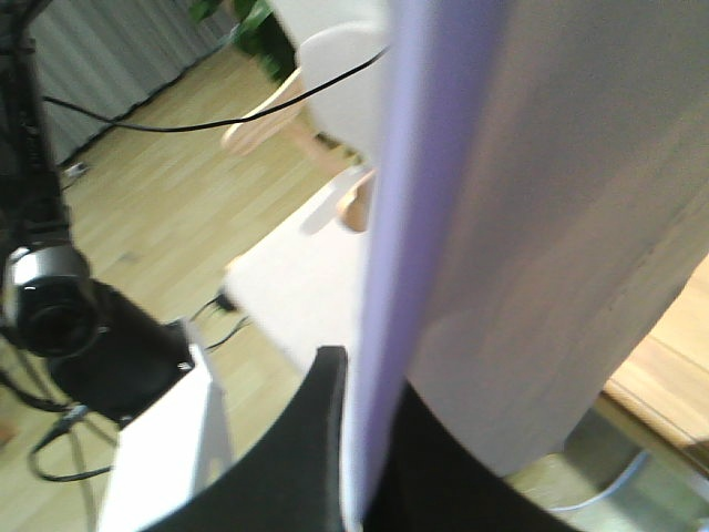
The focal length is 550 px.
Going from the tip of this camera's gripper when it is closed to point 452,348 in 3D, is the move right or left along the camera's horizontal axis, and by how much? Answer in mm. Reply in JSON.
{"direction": "right", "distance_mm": 22}

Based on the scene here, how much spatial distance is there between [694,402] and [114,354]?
424mm

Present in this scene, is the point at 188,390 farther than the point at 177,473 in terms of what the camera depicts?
Yes

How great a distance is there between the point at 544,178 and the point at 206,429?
1.386 ft

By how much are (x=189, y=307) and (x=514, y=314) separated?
74.51 inches

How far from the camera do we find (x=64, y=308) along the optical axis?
0.411 metres

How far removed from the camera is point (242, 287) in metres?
1.052

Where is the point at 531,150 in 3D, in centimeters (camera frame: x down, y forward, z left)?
(-1.6, 9.2, -3.0)

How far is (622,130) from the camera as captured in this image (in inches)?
4.24

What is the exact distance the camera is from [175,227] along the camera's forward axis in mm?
2803

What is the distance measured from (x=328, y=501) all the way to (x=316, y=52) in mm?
1045

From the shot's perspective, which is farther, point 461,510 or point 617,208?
point 617,208

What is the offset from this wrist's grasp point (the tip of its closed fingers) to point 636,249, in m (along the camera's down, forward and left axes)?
(-0.029, 0.035, -0.079)

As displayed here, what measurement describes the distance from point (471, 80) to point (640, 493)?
1172 mm

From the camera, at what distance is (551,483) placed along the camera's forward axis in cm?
109.1

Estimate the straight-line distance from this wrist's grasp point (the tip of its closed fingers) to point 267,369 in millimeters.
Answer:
1560

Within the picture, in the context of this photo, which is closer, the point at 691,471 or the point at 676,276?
the point at 676,276

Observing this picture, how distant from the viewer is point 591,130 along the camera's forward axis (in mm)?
100

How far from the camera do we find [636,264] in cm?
16.3

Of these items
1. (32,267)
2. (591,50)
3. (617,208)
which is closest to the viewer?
(591,50)

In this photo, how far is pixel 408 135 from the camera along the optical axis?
0.219 ft

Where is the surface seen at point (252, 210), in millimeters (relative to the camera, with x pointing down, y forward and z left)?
(-170, 2505, 457)

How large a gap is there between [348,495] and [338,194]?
1.015 metres

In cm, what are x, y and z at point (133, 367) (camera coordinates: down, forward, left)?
(10.4, 47.9, 18.9)

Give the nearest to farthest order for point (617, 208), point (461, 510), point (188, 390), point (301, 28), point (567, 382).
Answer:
point (461, 510), point (617, 208), point (567, 382), point (188, 390), point (301, 28)

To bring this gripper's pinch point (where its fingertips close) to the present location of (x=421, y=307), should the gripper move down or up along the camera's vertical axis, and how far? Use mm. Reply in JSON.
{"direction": "up", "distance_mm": 19}

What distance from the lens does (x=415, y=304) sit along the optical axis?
0.324 ft
